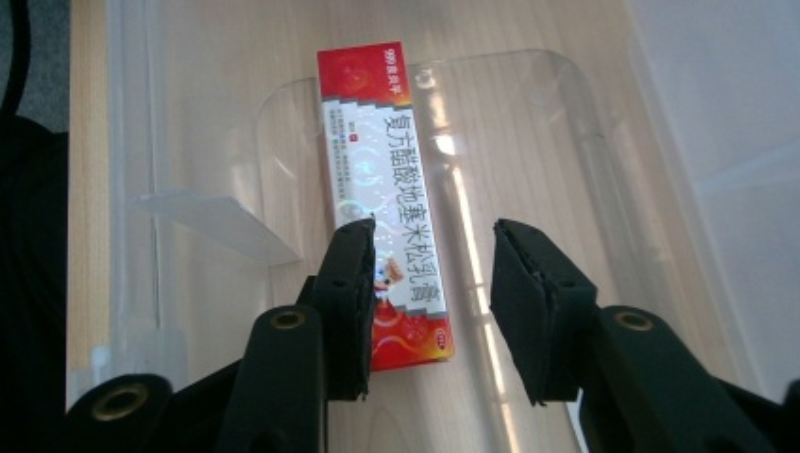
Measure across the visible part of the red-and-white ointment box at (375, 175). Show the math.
Physical span ≈ 13.7 cm
Endpoints: (354, 48), (407, 364)
Span in pixels = √((407 - 354)² + (364 - 48)²) = 320 px
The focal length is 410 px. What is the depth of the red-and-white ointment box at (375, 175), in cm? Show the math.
Depth = focal length × physical span / span in pixels = 410 × 13.7 / 320 = 17.6 cm
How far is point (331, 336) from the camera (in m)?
0.08
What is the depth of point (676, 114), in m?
0.22
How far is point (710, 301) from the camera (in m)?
0.19
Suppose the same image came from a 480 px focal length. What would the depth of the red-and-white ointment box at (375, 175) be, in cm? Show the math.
Depth = focal length × physical span / span in pixels = 480 × 13.7 / 320 = 20.6 cm
